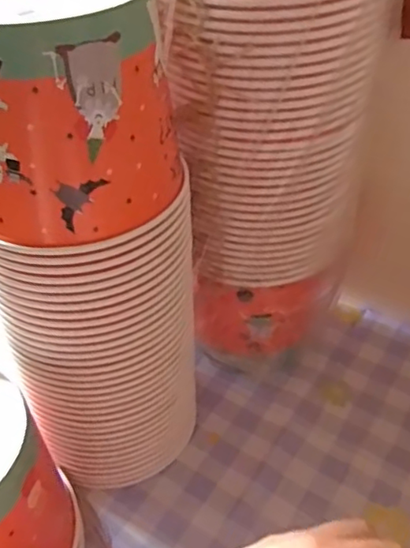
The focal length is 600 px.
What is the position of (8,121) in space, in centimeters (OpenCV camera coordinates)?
(-11.1, -8.6, 32.0)

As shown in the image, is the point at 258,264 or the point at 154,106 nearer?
the point at 154,106

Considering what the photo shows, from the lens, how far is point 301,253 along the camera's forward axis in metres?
0.523

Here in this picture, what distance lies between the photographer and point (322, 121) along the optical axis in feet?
1.417

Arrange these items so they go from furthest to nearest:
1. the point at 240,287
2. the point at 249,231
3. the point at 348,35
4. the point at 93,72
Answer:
1. the point at 240,287
2. the point at 249,231
3. the point at 348,35
4. the point at 93,72

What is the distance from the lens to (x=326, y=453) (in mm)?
556

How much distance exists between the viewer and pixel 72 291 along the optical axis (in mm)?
431

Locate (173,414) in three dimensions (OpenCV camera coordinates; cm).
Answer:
(-3.0, 12.3, 53.9)

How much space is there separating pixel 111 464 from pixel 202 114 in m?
0.302

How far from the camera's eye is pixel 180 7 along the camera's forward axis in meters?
0.390

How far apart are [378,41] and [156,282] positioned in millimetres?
241

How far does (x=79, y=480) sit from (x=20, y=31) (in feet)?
1.208

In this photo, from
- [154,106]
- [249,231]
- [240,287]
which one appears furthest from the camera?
[240,287]

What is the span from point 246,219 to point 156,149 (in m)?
0.129

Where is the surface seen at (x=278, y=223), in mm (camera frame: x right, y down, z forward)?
(57, -42, 482)

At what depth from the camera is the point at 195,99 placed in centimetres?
43.4

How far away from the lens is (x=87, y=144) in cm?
33.1

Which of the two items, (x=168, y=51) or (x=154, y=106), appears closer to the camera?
(x=154, y=106)

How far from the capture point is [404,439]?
0.572m

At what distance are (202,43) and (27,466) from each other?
302 mm

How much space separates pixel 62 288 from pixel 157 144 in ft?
0.424

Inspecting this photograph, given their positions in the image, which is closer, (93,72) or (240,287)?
(93,72)

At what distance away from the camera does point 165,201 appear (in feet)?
1.285
